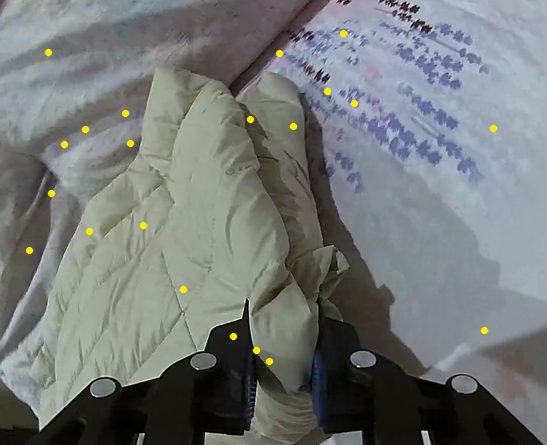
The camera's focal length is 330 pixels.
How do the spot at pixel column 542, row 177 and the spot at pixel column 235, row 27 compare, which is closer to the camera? spot at pixel column 542, row 177
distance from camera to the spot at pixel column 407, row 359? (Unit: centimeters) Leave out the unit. 14.4
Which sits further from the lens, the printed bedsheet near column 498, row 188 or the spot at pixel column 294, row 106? spot at pixel column 294, row 106
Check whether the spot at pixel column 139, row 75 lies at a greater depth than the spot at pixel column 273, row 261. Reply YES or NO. YES
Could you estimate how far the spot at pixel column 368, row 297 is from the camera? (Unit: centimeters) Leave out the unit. 17.0
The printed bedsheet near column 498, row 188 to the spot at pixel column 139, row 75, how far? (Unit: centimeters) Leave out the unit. 29.5
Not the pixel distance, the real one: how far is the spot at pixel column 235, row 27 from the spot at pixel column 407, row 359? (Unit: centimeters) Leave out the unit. 29.0
